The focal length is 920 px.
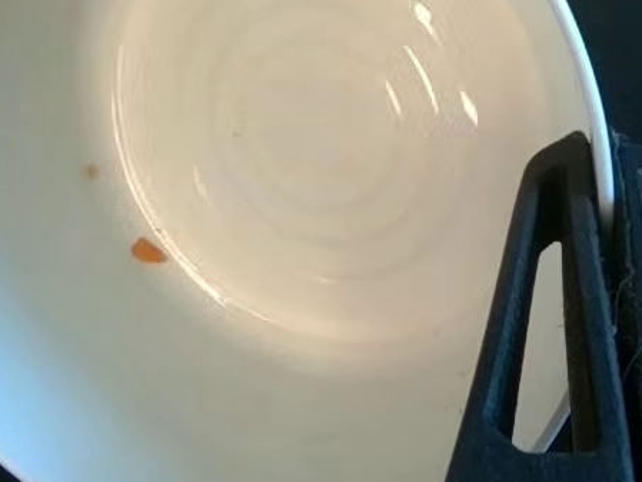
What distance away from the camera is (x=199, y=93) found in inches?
7.56

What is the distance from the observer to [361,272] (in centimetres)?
19.0

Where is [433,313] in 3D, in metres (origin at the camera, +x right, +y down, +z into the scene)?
(0.022, 0.014, 0.179)

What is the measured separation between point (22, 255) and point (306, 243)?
0.171 feet

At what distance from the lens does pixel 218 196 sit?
0.20m

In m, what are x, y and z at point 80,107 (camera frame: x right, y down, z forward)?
(-0.046, -0.026, 0.195)

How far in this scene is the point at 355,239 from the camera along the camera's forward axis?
18.9cm

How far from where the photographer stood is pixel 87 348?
0.616ft

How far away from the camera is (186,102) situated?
0.19 meters

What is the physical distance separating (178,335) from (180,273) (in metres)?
0.01

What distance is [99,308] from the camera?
0.632 ft

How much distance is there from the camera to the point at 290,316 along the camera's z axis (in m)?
0.20

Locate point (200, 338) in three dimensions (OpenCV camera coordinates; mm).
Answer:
(-23, 20, 197)

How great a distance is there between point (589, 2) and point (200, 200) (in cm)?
18.7

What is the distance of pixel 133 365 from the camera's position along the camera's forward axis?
0.19 meters
